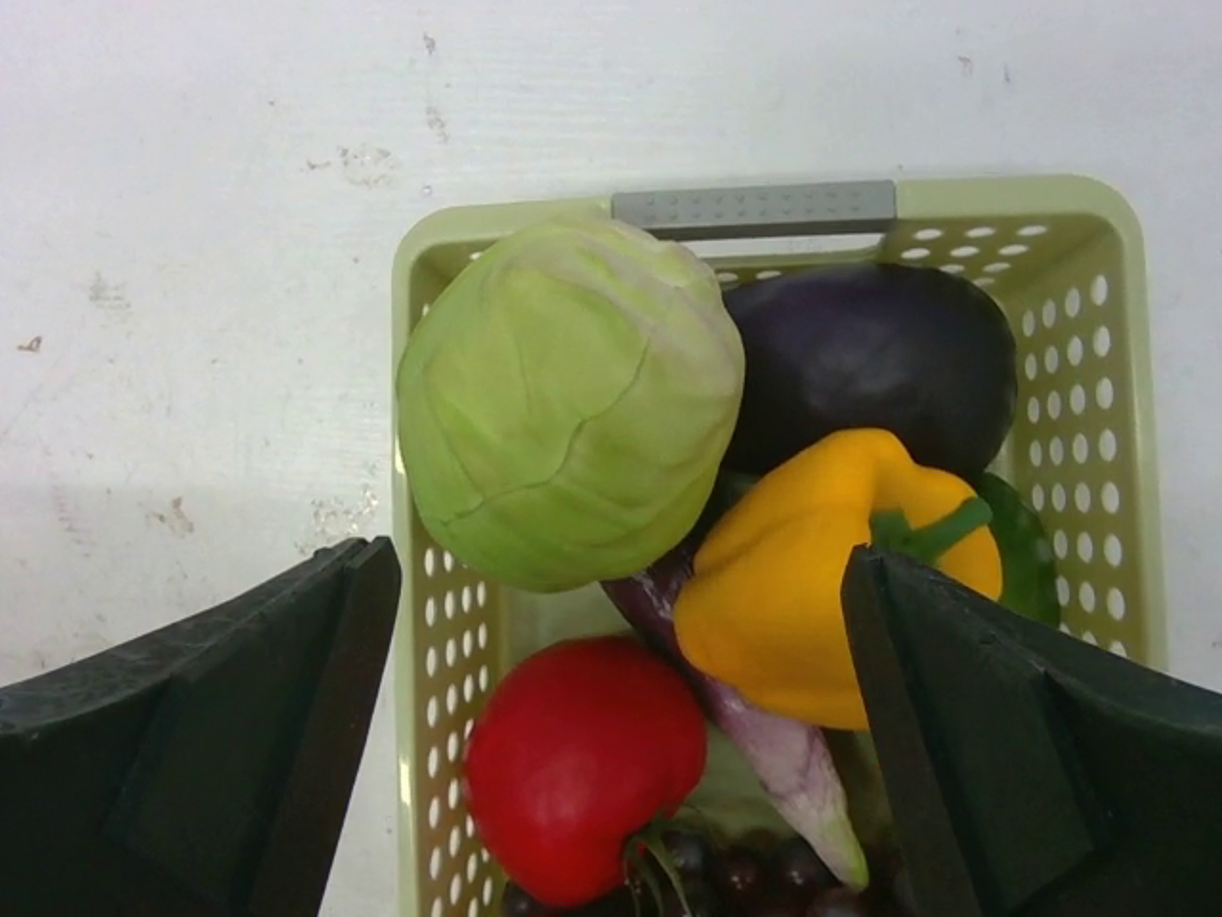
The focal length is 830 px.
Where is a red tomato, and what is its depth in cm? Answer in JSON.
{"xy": [587, 749], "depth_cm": 23.6}
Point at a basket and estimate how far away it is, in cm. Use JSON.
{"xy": [1035, 234], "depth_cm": 23.9}
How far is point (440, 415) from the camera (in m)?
0.19
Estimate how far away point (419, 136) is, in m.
0.33
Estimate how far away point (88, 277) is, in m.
0.34
